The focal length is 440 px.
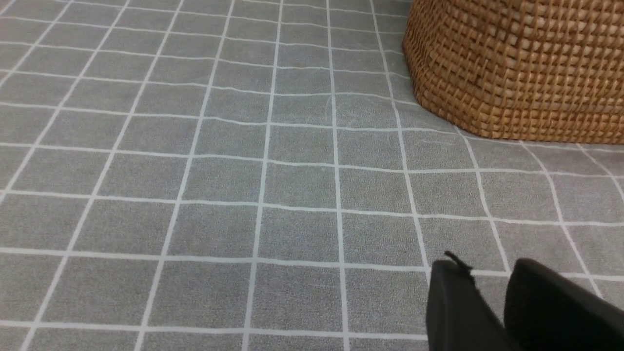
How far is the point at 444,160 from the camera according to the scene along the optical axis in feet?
1.044

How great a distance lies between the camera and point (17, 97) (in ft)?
1.052

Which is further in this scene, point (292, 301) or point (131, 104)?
point (131, 104)

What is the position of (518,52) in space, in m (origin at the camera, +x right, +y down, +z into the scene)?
(0.135, -0.085, 0.294)

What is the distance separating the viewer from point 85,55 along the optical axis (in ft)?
1.210

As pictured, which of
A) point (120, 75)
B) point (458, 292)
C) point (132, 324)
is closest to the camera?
point (458, 292)

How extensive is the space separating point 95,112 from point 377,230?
216 mm

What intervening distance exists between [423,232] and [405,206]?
2.2 cm

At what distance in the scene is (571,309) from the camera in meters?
0.090

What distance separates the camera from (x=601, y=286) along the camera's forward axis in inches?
9.93

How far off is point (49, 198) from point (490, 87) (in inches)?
11.61

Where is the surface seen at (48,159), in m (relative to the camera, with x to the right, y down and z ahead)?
(-0.168, -0.013, 0.279)

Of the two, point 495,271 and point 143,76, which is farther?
point 143,76

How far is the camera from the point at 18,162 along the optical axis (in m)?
0.275

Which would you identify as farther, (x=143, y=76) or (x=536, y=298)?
(x=143, y=76)

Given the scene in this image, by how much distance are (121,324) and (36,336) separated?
0.118 ft

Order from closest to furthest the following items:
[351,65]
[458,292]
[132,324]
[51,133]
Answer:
[458,292] → [132,324] → [51,133] → [351,65]

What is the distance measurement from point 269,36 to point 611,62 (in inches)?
11.06

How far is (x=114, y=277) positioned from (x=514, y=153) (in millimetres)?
282

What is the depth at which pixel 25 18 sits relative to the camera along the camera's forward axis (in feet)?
1.324

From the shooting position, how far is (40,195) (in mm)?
258

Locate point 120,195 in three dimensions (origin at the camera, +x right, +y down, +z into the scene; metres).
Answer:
(-0.116, 0.009, 0.264)

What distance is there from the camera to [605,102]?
12.50 inches
